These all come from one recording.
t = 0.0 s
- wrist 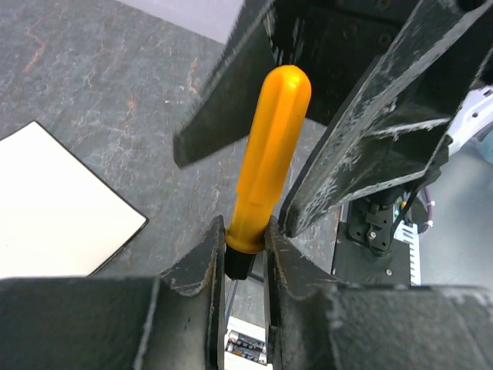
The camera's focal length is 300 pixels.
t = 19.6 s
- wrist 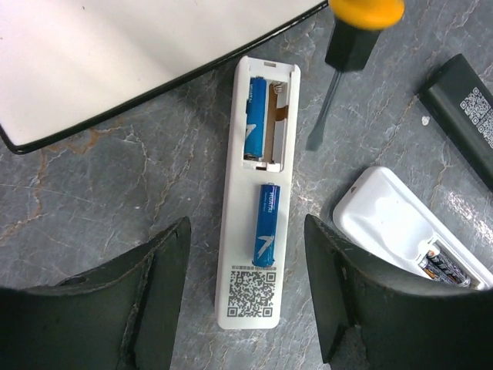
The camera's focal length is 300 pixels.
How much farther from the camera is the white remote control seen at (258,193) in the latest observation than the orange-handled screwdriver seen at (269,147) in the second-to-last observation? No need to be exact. 5 cm.
